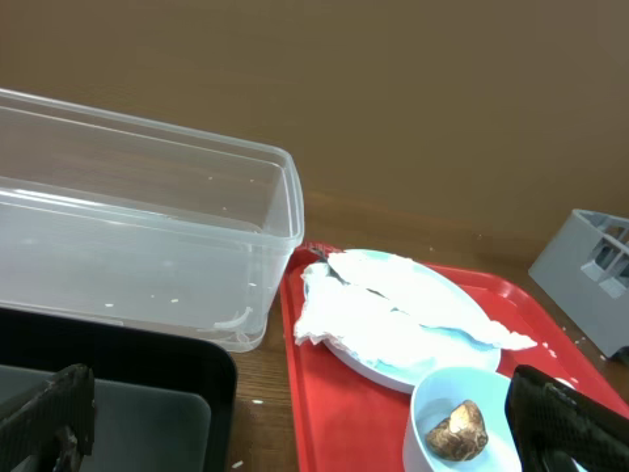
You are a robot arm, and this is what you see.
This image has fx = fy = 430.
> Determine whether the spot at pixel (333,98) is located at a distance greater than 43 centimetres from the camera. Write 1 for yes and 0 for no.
1
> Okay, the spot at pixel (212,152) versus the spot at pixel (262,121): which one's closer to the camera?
the spot at pixel (212,152)
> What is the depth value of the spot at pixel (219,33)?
approx. 50.7 centimetres
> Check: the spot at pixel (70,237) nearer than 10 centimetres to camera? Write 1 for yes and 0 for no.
0
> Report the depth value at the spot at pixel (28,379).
approx. 25.6 centimetres
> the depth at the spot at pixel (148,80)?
approx. 52.6 centimetres
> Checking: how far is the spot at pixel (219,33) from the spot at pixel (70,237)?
approx. 34.8 centimetres
